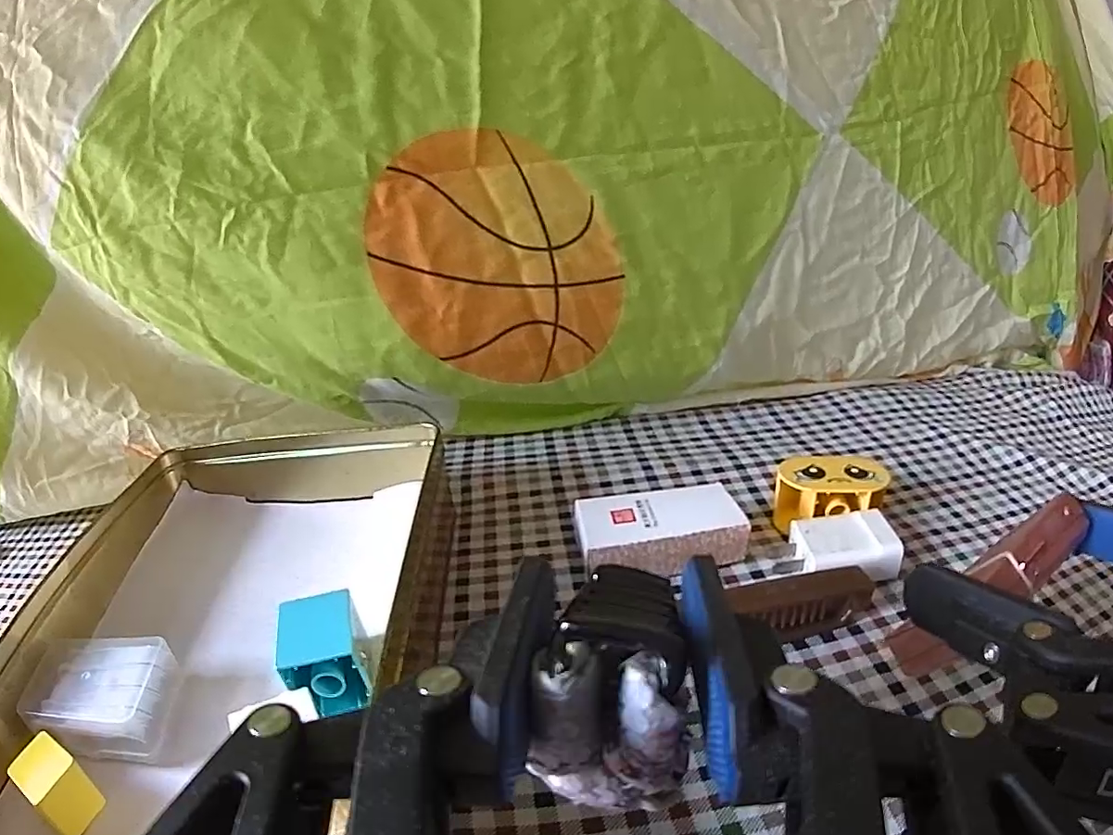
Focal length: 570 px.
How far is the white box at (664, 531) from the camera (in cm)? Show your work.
Real size: about 8.0 cm
Opposite edges: (578, 542), (749, 522)
Size in the image = sqrt((749 - 578)^2 + (542 - 522)^2) = 172 px
Distance from the camera = focal length * real size / size in the image = 570 * 8.0 / 172 = 26.5 cm
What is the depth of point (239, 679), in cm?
18.5
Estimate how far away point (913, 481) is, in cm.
32.8
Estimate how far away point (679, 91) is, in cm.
30.9
